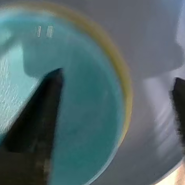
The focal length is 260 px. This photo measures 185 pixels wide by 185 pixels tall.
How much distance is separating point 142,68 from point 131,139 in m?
0.061

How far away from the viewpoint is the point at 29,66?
0.560 ft

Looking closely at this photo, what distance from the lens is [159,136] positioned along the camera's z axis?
0.213 meters

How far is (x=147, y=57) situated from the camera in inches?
8.23

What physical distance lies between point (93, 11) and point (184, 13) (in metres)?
0.073

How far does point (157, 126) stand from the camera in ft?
0.705

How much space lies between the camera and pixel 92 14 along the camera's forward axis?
20.0 centimetres

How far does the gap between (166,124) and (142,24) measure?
0.280 ft

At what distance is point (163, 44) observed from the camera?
0.207m

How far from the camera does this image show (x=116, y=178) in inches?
8.13

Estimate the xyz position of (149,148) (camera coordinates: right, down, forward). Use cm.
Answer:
(4.7, 4.7, 21.2)

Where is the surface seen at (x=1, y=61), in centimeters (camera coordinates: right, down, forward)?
(-5.9, -2.0, 16.7)

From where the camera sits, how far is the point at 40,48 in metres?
0.166

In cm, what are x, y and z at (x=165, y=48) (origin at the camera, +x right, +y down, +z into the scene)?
(6.0, -3.6, 20.8)

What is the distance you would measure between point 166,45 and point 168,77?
0.027 meters

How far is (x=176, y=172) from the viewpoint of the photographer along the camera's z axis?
233 millimetres

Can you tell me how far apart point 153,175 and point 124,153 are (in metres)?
0.029

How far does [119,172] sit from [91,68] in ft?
0.310
